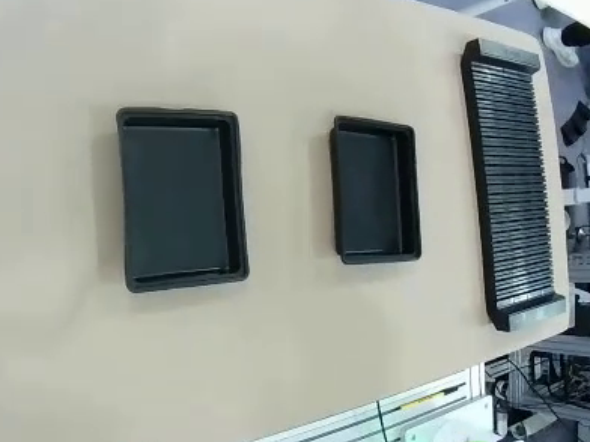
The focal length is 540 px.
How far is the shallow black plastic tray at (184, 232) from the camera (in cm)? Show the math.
Actual size ~ 19.0 cm
Edges: (178, 110), (187, 286)
Size in pixels = sqrt((187 - 178)**2 + (286 - 110)**2) = 176 px
Distance from the camera = focal length * actual size / size in pixels = 540 * 19.0 / 176 = 58.3 cm
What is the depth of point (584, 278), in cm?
184.1
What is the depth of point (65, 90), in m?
0.504
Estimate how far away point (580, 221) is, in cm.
263.1
